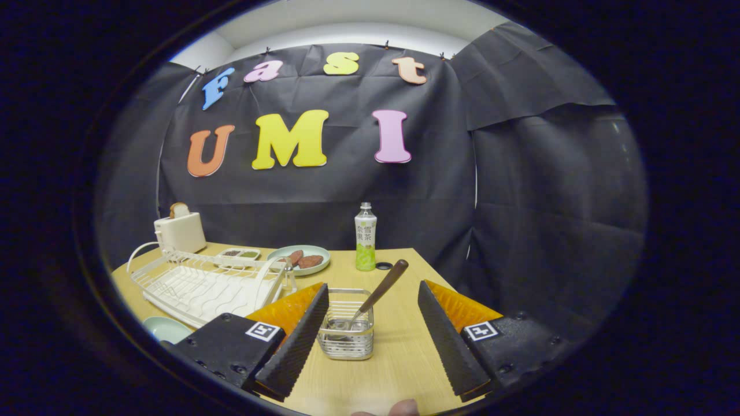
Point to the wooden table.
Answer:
(405,358)

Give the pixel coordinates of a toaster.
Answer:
(180,231)

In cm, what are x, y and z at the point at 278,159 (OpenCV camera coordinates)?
(-42.4, -26.6, 70.5)

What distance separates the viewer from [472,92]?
69.7cm

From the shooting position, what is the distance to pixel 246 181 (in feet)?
2.227

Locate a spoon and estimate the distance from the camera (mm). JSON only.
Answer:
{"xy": [376, 297], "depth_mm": 182}

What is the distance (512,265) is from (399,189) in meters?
0.634

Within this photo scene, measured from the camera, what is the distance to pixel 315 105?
0.712 m

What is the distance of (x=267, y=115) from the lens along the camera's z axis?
2.156ft

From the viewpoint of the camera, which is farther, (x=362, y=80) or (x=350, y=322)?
(x=362, y=80)

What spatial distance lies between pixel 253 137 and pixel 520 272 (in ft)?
4.362

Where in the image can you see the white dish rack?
[202,283]

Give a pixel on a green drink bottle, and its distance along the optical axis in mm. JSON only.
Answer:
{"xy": [365, 245], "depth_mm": 497}

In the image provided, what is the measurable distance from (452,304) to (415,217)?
0.762 m

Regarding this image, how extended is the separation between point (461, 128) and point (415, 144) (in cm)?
29.8

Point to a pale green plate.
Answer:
[166, 329]

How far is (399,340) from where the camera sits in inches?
8.14

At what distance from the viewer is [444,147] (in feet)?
2.733

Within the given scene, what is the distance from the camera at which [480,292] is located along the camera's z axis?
737 millimetres

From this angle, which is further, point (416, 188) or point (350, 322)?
point (416, 188)

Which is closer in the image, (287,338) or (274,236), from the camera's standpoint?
(287,338)

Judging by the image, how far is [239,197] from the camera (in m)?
0.676

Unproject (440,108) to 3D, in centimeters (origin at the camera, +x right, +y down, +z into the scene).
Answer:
(35.1, -63.6, 80.6)
